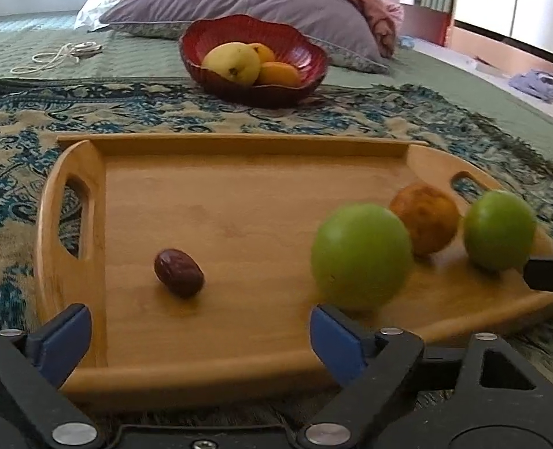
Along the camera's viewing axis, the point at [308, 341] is 8.6 in out.
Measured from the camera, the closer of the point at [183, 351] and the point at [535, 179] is the point at [183, 351].
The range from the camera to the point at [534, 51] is 48.8 in.
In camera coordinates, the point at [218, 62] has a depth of 20.9 in.
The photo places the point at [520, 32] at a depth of 50.0 in.
